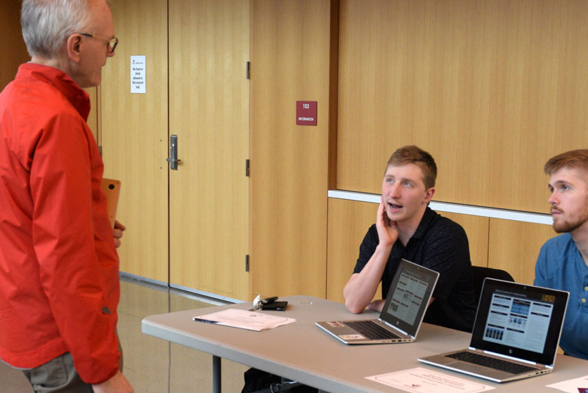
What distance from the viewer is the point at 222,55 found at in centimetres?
624

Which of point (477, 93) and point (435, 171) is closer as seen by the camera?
point (435, 171)

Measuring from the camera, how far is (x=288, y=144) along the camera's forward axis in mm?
5650

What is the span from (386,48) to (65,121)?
346 centimetres

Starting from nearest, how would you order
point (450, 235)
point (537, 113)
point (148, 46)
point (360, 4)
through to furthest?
point (450, 235)
point (537, 113)
point (360, 4)
point (148, 46)

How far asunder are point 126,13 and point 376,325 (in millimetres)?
5143

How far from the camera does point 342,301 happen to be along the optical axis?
17.3ft

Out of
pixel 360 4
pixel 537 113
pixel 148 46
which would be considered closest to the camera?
pixel 537 113

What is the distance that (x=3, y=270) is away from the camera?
6.07 feet

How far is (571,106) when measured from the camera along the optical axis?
413cm

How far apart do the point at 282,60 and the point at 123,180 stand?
228 cm

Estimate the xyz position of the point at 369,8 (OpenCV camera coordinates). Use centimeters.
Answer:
(45, -113, 514)

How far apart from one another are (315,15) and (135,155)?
7.83ft

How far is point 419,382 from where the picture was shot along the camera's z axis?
205 centimetres

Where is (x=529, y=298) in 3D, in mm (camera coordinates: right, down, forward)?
(627, 271, 2231)

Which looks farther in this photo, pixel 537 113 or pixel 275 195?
pixel 275 195

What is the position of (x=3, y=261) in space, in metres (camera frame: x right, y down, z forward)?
(-0.62, 0.14, 1.85)

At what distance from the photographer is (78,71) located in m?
1.95

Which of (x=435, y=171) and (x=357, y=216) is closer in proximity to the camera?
(x=435, y=171)

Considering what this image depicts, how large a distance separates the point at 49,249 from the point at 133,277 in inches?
221

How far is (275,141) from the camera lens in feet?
18.9

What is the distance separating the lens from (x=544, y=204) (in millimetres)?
4240

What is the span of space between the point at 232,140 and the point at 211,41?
75 cm
